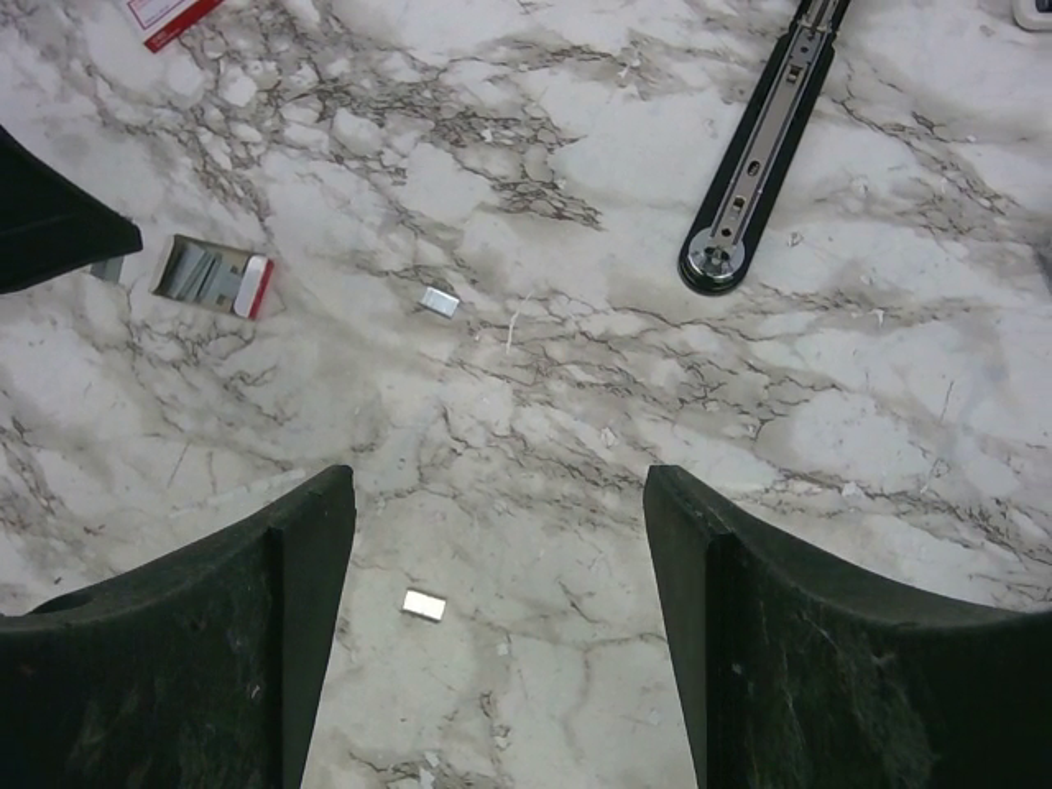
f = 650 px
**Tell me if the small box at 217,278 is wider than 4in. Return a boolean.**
False

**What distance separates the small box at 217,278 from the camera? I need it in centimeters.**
The small box at 217,278 is at a depth of 39.1cm.

